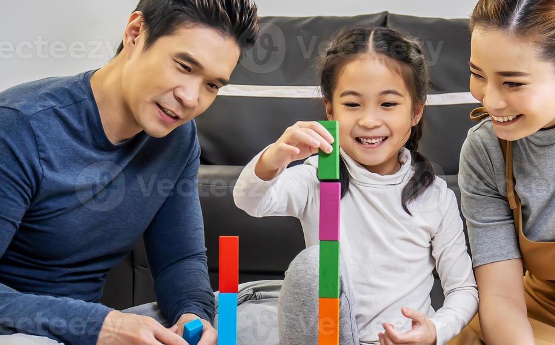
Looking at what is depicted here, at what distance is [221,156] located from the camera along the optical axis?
2174 mm

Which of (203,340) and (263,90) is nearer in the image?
(203,340)

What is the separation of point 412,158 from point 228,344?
1.86ft

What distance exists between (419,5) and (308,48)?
480 millimetres

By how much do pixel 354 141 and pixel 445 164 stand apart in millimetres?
842

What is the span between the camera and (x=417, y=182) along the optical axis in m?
1.31

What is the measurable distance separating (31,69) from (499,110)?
2.01 metres

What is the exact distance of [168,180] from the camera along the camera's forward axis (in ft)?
4.38

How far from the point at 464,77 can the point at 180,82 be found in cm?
128

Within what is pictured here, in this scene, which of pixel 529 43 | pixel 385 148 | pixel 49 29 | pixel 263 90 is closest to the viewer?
pixel 529 43

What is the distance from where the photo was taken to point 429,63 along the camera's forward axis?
2.25m

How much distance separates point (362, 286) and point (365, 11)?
153 cm

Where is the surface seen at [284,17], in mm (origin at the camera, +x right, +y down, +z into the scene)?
(22, -481, 2422)

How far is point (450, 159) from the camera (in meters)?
2.09

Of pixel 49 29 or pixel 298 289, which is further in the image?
pixel 49 29

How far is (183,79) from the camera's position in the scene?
1187 mm

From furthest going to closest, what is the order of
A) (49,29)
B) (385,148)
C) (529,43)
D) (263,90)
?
1. (49,29)
2. (263,90)
3. (385,148)
4. (529,43)

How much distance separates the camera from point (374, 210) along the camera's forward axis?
1.30 metres

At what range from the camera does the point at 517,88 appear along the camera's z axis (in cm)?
112

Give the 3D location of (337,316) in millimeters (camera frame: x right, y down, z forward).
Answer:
(70, 169, 891)

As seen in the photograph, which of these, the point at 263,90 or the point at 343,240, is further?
the point at 263,90

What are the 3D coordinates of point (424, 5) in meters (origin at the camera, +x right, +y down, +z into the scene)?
(0.49, -0.56, 2.56)

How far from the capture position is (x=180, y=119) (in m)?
1.22
